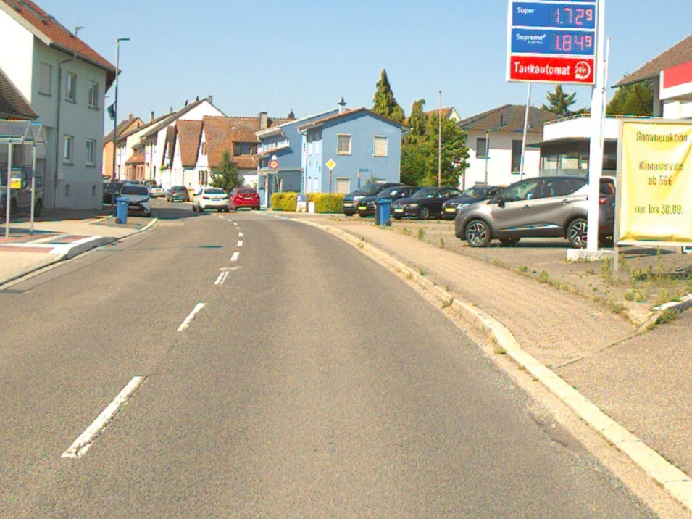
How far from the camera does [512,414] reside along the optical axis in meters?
7.97

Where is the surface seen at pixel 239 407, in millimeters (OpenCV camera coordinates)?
(-733, 962, 8131)

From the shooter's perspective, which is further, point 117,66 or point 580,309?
point 117,66

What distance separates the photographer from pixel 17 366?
996 centimetres

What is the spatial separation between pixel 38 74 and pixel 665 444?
4712 cm

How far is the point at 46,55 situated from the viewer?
51.7 meters

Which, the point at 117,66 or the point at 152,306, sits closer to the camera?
the point at 152,306

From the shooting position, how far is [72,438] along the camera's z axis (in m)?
7.08

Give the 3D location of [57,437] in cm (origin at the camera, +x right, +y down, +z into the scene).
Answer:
(-174, 102, 716)

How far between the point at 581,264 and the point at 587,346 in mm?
9198

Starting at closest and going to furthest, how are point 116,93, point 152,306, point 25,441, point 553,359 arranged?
point 25,441 < point 553,359 < point 152,306 < point 116,93

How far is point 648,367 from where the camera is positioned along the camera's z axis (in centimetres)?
994

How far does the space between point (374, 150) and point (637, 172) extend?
62237 millimetres

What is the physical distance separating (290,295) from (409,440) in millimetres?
9295

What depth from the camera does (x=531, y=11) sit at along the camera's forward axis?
21.2 meters

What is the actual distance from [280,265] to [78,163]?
37703 millimetres

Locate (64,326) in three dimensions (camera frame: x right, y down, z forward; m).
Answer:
(-3.05, 0.68, 12.75)

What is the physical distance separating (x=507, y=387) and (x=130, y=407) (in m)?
2.87

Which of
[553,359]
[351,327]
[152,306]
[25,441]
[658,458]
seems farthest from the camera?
[152,306]

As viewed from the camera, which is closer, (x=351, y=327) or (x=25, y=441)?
(x=25, y=441)

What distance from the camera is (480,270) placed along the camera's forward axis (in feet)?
64.4

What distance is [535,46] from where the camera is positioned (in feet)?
69.8

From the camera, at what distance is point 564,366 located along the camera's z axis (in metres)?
9.89
